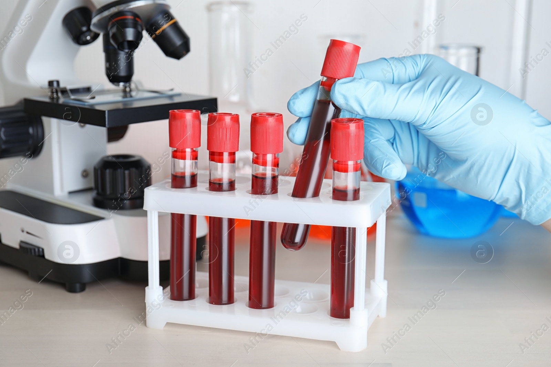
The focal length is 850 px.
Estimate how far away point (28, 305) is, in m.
0.477
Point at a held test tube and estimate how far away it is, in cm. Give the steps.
Pixel: (319, 135)
Edge pixels: (289, 249), (344, 41)
Span in pixels = sqrt((344 - 289)^2 + (249 - 41)^2) = 215 px
True span ≈ 11.0 cm
Distance = focal length * true span / span in pixels = 850 * 11.0 / 215 = 43.5 cm
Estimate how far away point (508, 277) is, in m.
0.521
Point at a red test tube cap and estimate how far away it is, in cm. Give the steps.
Pixel: (347, 139)
Edge pixels: (347, 118), (347, 160)
Span in pixels = 160 - 118 = 42 px
True span ≈ 2.1 cm
Distance = focal length * true span / span in pixels = 850 * 2.1 / 42 = 42.5 cm
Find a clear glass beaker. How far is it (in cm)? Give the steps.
Pixel: (461, 56)
Edge pixels: (438, 47), (479, 63)
Span in pixels = sqrt((479 - 438)^2 + (63 - 47)^2) = 44 px
True span ≈ 3.2 cm
Distance = focal length * true span / span in pixels = 850 * 3.2 / 44 = 61.8 cm
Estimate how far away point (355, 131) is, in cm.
41.4
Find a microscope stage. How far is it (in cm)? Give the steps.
Pixel: (118, 107)
Edge pixels: (25, 110), (215, 104)
Span in pixels = sqrt((215 - 25)^2 + (110 - 104)^2) = 190 px
True span ≈ 11.4 cm
Distance = focal length * true span / span in pixels = 850 * 11.4 / 190 = 51.0 cm
